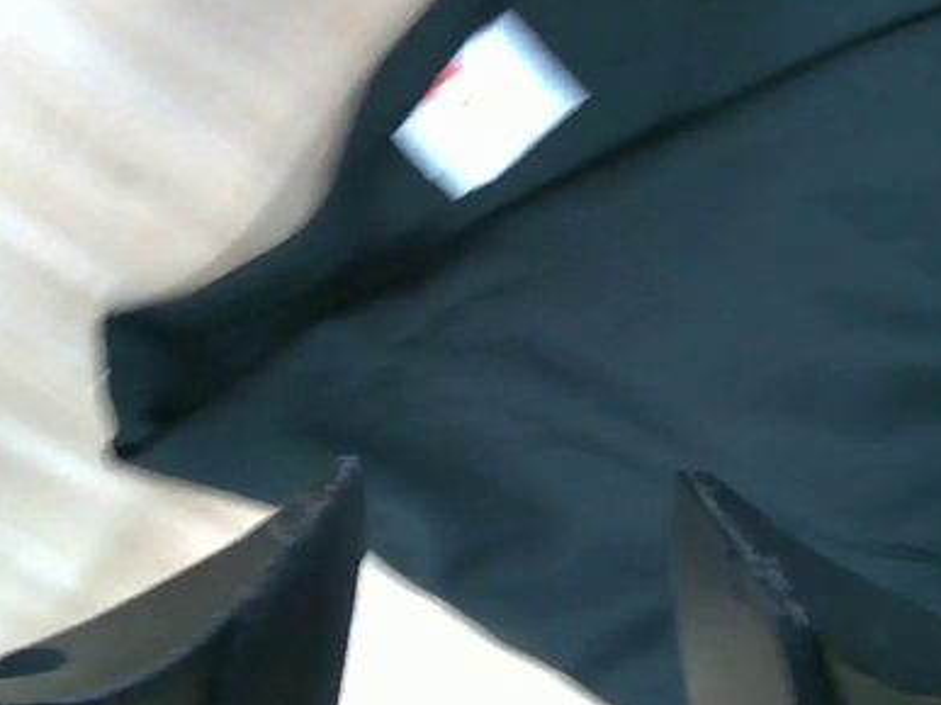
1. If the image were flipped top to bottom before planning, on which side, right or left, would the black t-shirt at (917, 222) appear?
Right.
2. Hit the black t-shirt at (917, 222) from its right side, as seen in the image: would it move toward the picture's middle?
Yes.
